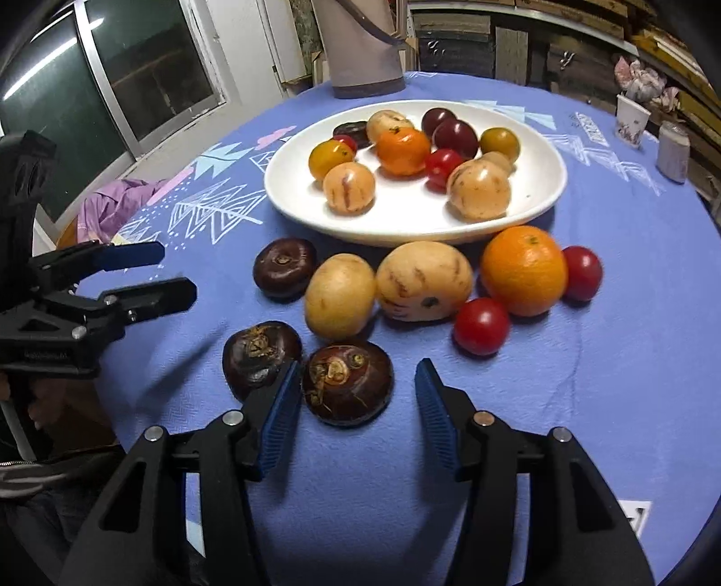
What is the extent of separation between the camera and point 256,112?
120.0 centimetres

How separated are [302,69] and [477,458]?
189.1 cm

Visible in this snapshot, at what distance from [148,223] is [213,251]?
0.623 ft

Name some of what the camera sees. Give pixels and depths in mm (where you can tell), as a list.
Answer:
- dark chestnut (347,388): 106 mm
- plate (532,199)

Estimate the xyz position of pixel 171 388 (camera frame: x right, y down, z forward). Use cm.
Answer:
(-11.7, 5.8, 14.0)

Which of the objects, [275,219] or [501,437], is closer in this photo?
[501,437]

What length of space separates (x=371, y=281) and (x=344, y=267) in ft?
0.045

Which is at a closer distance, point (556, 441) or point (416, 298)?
point (556, 441)

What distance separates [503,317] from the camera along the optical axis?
0.112m

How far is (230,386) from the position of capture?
0.403 feet

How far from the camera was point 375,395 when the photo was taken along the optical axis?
108 mm

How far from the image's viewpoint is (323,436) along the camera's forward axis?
0.377 feet

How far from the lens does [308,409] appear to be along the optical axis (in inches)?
4.90

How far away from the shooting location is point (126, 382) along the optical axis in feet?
0.481

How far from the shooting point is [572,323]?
0.395 ft

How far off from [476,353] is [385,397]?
0.151ft

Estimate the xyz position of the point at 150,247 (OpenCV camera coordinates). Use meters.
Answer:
(-0.159, -0.038, 0.168)

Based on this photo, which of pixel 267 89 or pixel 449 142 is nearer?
pixel 449 142
